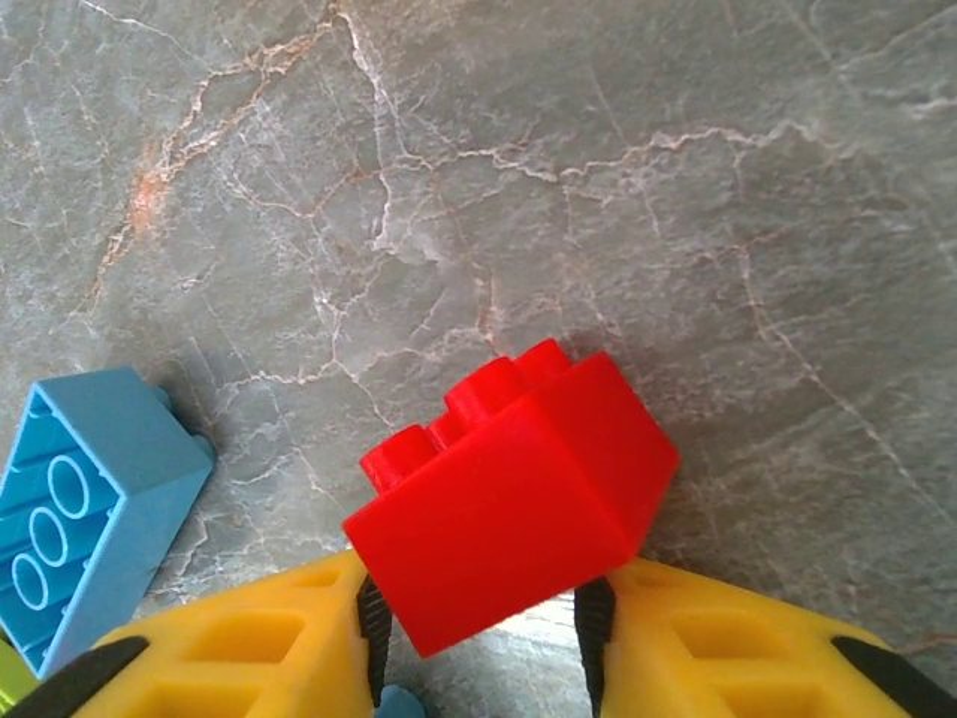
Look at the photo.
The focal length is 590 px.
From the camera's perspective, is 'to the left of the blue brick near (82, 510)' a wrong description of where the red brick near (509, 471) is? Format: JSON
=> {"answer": "yes"}
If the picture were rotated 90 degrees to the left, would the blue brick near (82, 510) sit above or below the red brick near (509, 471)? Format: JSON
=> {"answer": "below"}
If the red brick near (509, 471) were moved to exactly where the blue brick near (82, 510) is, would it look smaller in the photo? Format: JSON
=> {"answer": "yes"}
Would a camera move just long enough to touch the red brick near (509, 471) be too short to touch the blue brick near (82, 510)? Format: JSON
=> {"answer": "yes"}
